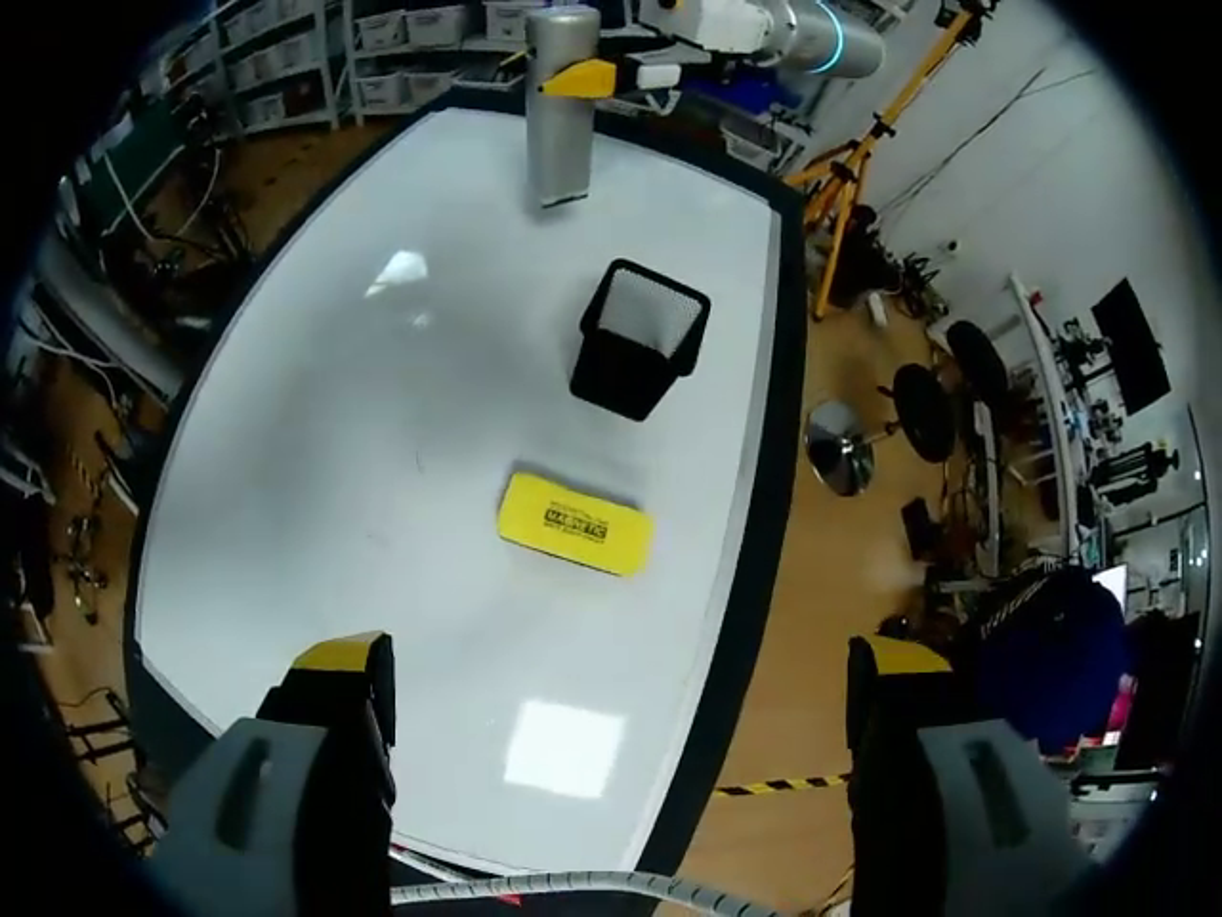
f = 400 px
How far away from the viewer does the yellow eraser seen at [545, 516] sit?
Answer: 28.0 centimeters
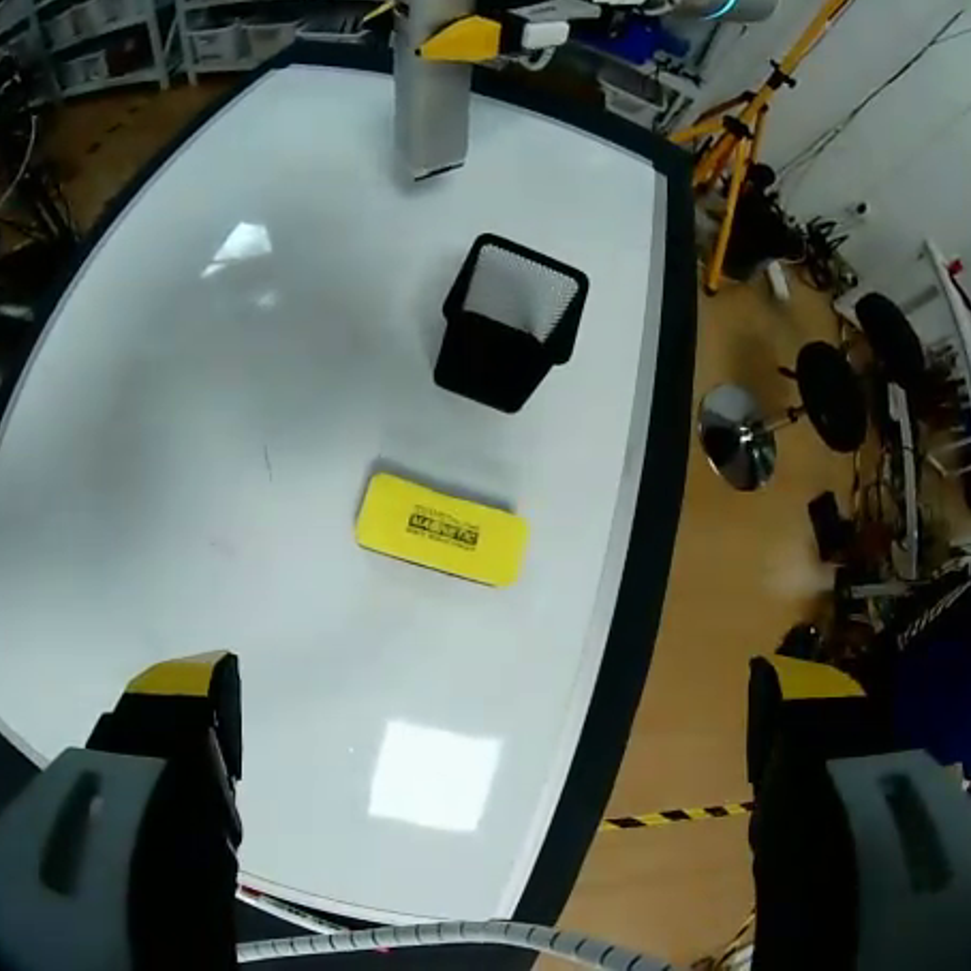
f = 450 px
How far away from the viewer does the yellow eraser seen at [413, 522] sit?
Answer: 28.4 centimeters
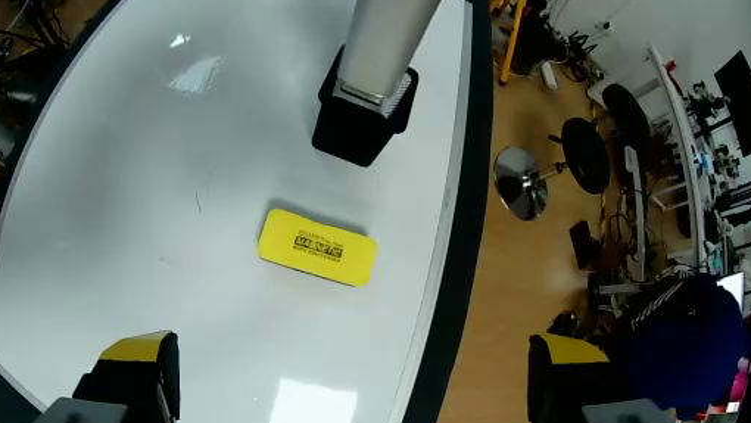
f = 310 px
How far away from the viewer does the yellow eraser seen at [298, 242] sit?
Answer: 28.4 centimeters
